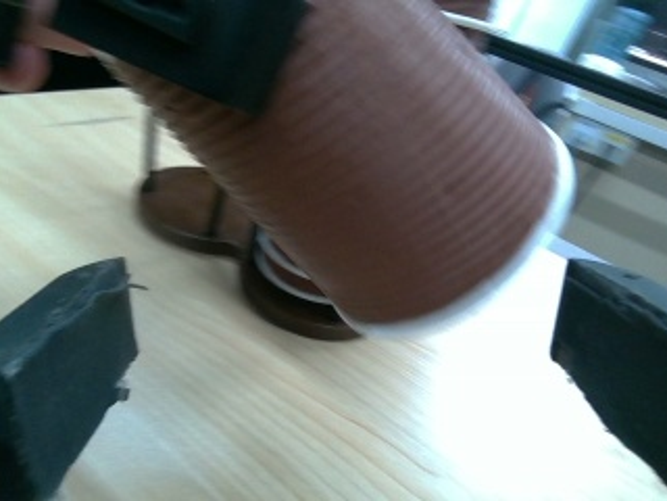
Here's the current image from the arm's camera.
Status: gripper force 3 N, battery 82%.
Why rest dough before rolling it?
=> Resting relaxes the gluten, so the dough stretches more easily without springing back.
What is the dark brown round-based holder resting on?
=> It is resting on a light wooden table.
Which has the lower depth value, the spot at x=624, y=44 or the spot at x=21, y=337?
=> the spot at x=21, y=337
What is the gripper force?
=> It's 3 N.
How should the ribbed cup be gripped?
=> Hold it gently around its side so the paper doesn't get crushed.
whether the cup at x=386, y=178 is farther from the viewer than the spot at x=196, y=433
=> no
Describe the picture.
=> A brown ribbed paper cup with a white rim is held tilted by a black gripper above a light wood table, with a dark brown holder behind it and black gripper jaws at the sides.
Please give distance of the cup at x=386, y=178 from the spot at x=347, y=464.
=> 15.8 centimetres
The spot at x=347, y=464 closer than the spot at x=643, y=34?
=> yes
